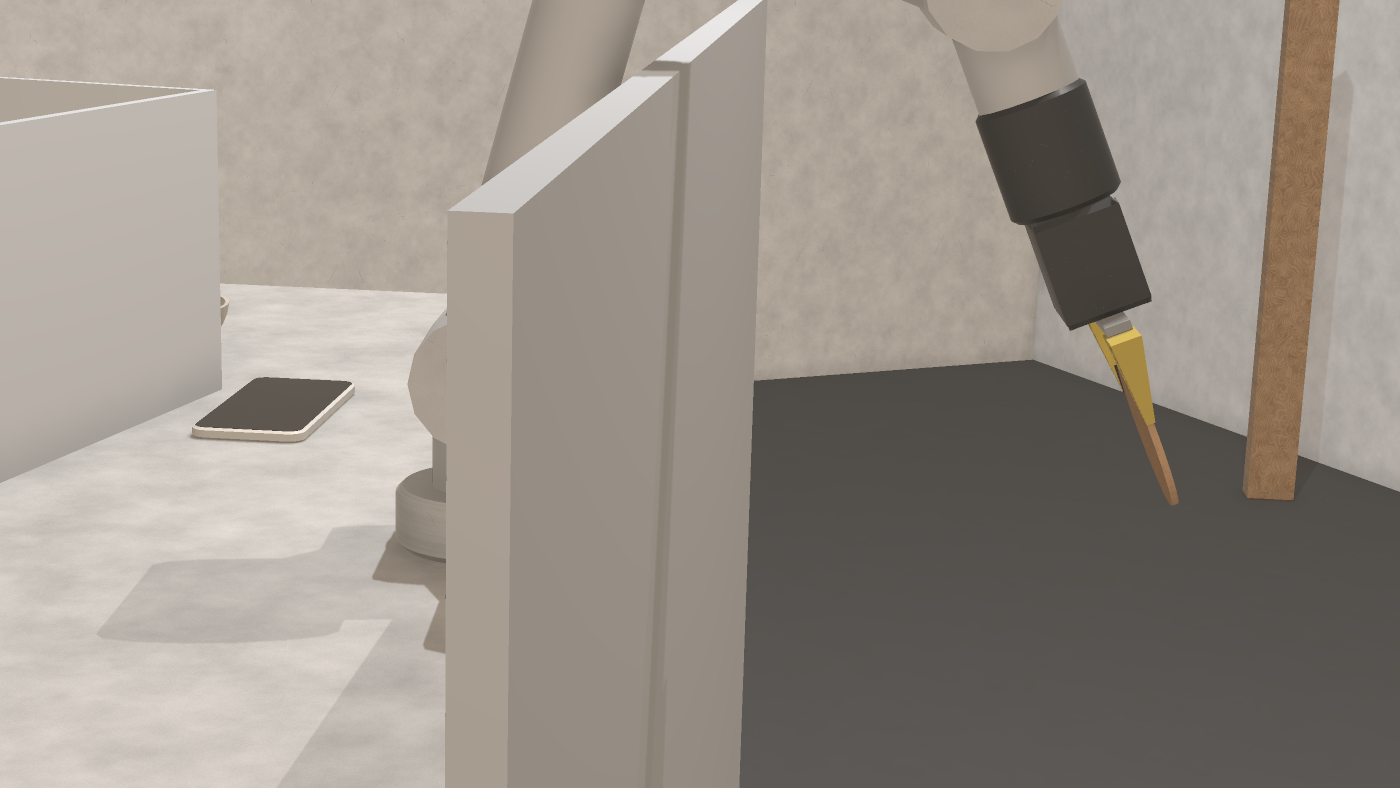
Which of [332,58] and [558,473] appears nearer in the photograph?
[558,473]

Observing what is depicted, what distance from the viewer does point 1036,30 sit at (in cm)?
119.9

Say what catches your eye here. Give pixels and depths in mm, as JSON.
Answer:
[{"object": "coaster", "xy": [1153, 449], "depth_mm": 1251}]

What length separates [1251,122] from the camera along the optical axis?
16.097ft

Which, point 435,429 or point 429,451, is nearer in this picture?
point 435,429

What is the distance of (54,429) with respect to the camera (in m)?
1.440

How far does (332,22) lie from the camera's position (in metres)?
4.773

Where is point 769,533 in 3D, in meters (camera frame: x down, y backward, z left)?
(0.258, -4.143, -0.129)

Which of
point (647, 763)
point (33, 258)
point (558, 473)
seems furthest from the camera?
point (33, 258)

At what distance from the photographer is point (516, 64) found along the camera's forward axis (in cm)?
122.6

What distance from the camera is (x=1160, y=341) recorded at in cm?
525.6

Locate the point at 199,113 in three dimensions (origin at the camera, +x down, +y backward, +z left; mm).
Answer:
(-198, -1582, 354)

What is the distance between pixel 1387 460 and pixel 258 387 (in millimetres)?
3442

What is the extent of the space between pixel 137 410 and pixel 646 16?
143.98 inches

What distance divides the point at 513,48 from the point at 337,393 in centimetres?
343.6

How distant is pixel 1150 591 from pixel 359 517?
2729 mm

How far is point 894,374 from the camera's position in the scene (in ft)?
18.114

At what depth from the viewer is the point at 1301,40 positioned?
4267 mm
